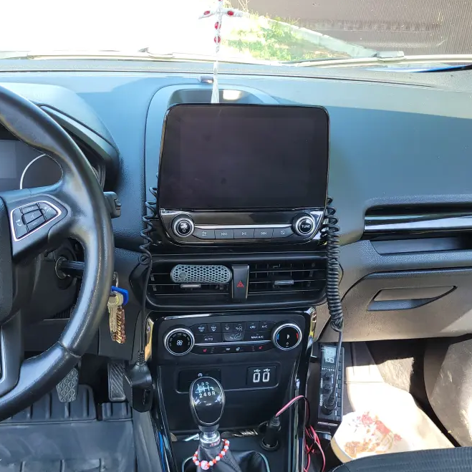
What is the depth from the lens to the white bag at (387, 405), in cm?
130.1
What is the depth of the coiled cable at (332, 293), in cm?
87.7
